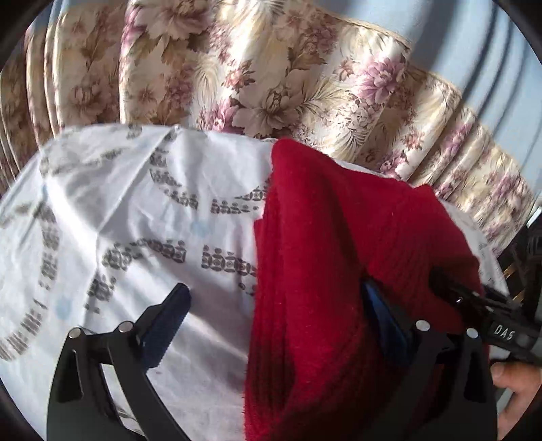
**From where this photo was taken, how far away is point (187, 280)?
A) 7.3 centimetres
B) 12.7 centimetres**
B) 12.7 centimetres

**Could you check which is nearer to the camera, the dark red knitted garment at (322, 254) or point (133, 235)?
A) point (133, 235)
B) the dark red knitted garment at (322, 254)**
B) the dark red knitted garment at (322, 254)

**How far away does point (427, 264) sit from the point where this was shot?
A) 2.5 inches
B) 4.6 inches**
B) 4.6 inches

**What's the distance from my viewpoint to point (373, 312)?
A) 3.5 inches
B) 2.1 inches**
A) 3.5 inches

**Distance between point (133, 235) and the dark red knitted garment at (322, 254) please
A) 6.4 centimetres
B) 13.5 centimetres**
B) 13.5 centimetres

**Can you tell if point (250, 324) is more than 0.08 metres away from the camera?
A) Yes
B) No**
A) Yes

